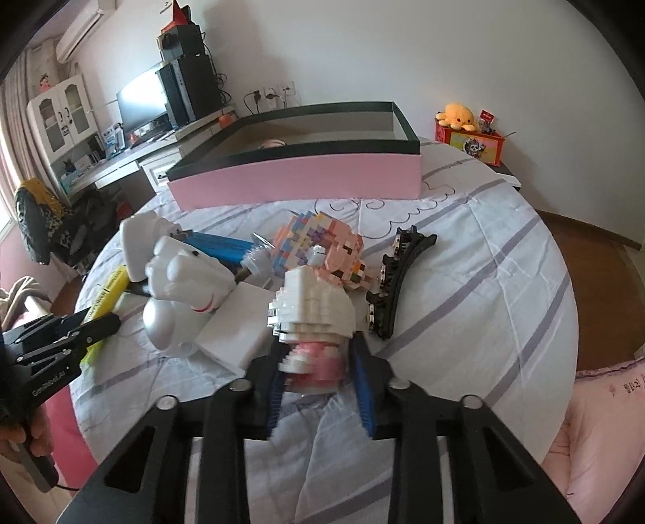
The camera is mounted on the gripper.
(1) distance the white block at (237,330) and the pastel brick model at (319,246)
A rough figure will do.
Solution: 65 millimetres
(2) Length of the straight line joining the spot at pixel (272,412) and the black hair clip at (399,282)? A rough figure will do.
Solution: 103 millimetres
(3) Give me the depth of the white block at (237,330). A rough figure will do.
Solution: 124 millimetres
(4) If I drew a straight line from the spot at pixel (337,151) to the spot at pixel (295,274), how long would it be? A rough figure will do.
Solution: 145 millimetres
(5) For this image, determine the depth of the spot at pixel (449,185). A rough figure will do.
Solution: 224 millimetres
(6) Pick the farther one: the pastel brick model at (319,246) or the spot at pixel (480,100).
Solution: The spot at pixel (480,100)
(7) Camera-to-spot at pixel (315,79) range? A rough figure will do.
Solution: 973 millimetres
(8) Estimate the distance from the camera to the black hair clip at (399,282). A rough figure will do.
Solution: 142 millimetres
